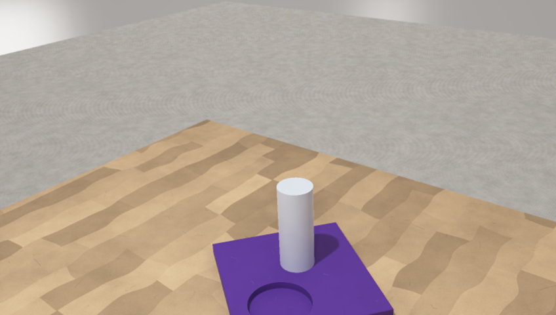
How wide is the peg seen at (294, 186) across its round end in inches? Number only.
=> 1.0
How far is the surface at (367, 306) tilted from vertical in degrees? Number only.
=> 90
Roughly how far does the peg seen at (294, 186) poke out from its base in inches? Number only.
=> 2.6
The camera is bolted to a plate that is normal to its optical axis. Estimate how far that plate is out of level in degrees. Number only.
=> 64
